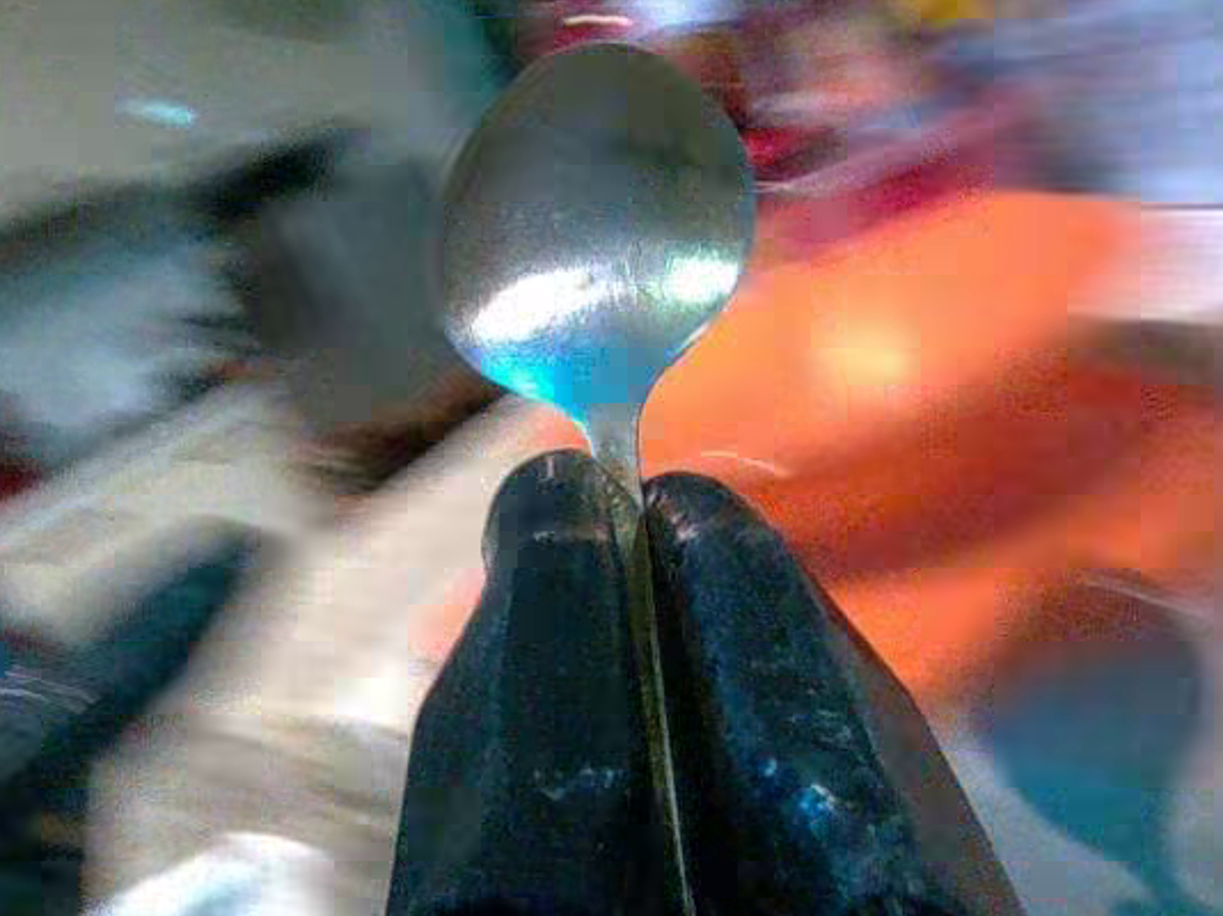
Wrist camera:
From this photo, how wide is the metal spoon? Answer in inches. 1.5
